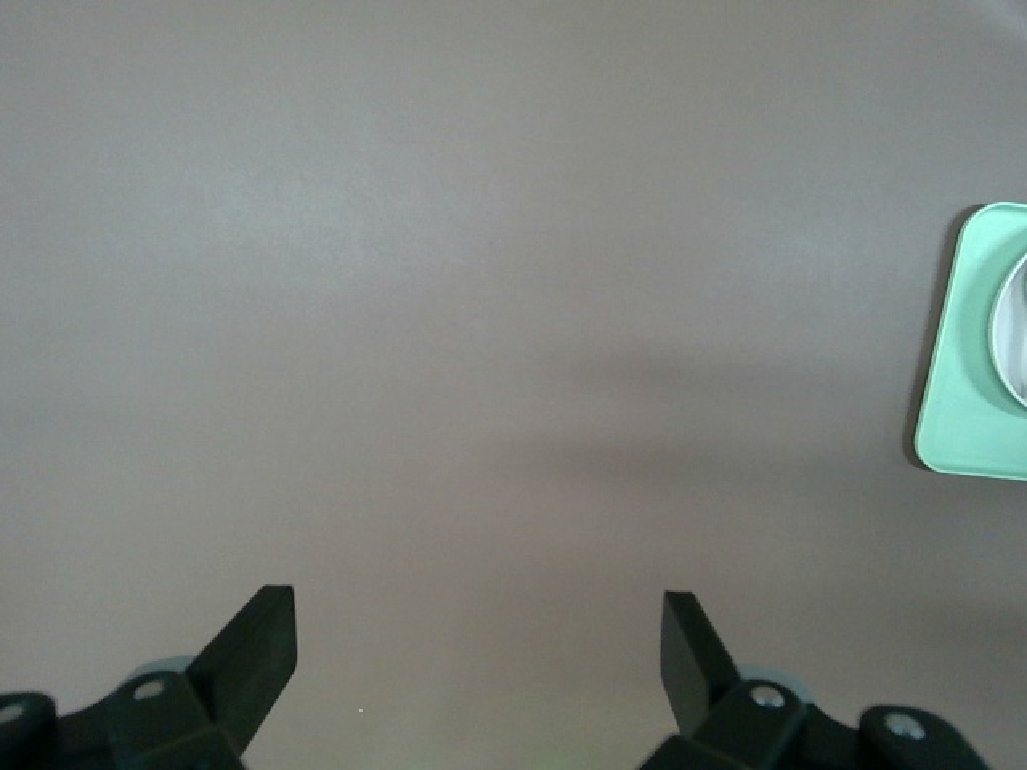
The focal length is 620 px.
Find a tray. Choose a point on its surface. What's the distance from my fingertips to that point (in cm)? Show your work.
Where the fingertips would meet: at (479, 627), depth ~ 16.4 cm
Tray: at (971, 429), depth ~ 62.4 cm
Ahead = object depth - fingertip depth = 62.4 - 16.4 = 46.0 cm
Right of the fingertips ~ 46.9 cm
Down from the fingertips ~ -2.4 cm
Distance = sqrt(ahead**2 + right**2 + down**2) = sqrt(46.0**2 + 46.9**2 + (-2.4)**2) = 65.7 cm
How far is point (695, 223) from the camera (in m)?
0.591
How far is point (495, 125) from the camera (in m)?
0.572
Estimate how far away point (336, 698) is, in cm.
66.4
